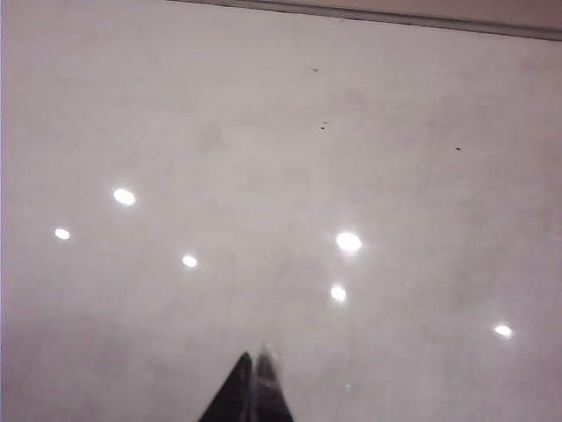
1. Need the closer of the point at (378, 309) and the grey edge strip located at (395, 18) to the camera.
point at (378, 309)
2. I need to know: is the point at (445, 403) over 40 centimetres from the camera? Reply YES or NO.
NO
